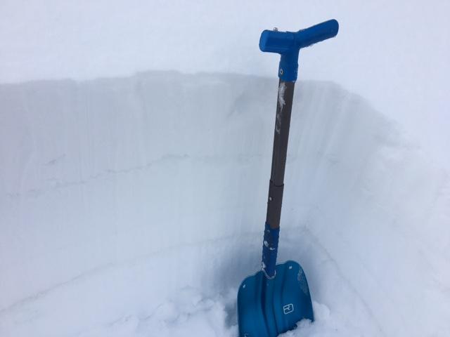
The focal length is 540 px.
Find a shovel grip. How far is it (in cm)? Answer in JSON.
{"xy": [294, 45], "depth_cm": 98.5}
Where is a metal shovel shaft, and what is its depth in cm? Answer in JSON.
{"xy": [278, 176], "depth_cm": 112.5}
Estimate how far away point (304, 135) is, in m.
1.232
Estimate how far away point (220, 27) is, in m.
1.167
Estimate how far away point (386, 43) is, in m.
1.290
